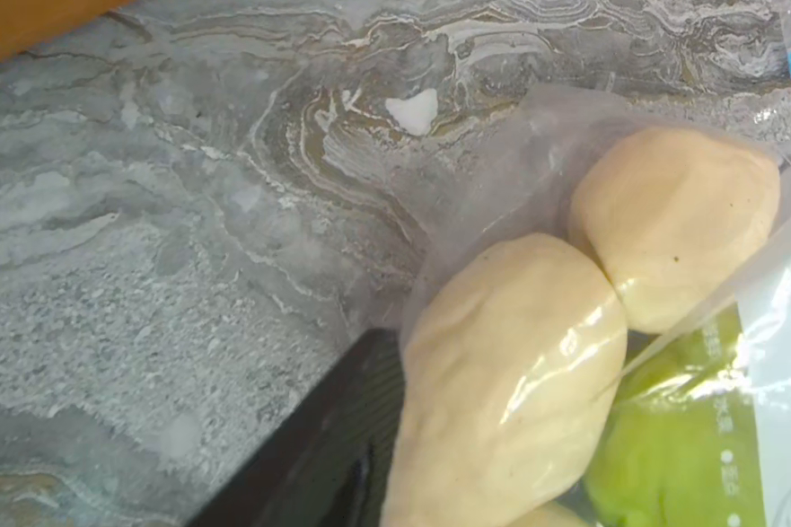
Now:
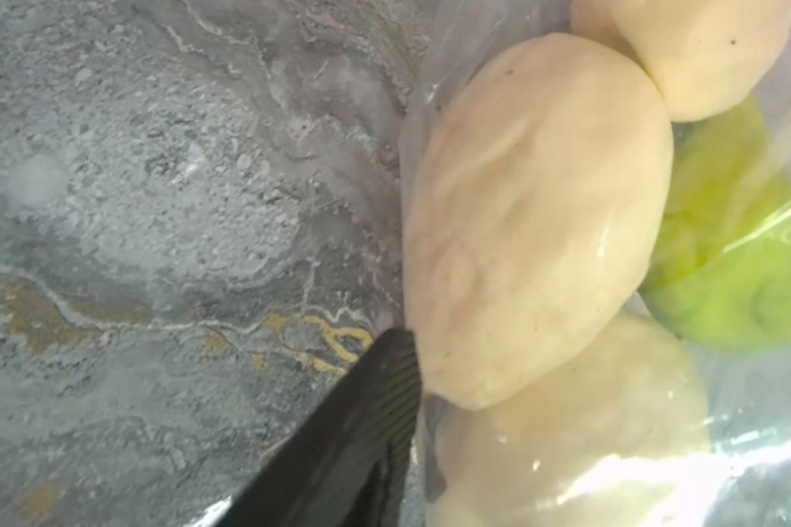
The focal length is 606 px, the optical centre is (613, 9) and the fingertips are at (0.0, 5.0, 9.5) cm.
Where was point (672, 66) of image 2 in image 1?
[626, 274]
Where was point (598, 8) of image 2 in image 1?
[578, 218]
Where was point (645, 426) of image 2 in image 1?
out of view
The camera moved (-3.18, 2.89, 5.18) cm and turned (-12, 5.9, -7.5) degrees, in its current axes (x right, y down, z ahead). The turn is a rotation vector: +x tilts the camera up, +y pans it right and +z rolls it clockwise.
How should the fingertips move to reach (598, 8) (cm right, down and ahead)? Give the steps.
In image 1: (578, 218)
Lens distortion: small, but non-square pixels can throw off triangulation
Depth by eye ≈ 18.0 cm
Right of the camera = (x - centre x) * depth / focal length = (598 - 613) * 18.0 / 606 = -0.4 cm
Down from the camera = (y - centre y) * depth / focal length = (8 - 9) * 18.0 / 606 = 0.0 cm
From the fingertips = (right, down, depth) - fingertips = (-0.4, 0.0, 18.0) - (0.0, 5.0, 9.5) = (-0.4, -5.0, 8.5) cm
Between the fingers? no
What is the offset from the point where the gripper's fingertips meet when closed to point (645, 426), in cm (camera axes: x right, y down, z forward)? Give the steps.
In image 1: out of view, so can't triangulate
Depth by eye ≈ 14.6 cm
Right of the camera ≈ 0.8 cm
Down from the camera ≈ 9.4 cm
From the fingertips = (right, down, depth) - fingertips = (0.8, 9.4, 14.6) - (0.0, 5.0, 9.5) = (0.8, 4.4, 5.1) cm
Between the fingers? no
